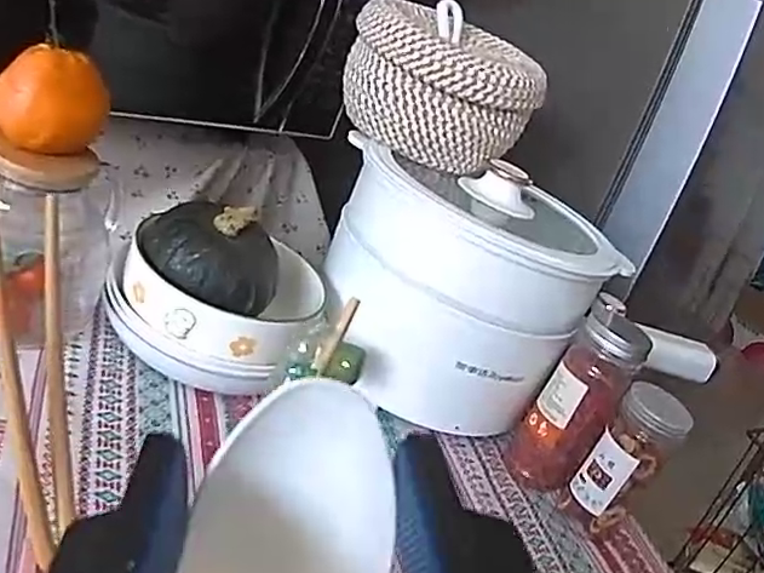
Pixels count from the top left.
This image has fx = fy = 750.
I need the width of the dark squash. Report lengths in centimeters. A rough figure will do. Return JSON.
=> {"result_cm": 10}
What depth does the camera see the white spoon at in centimeters? A rough figure will do. Return JSON.
=> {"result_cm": 13}
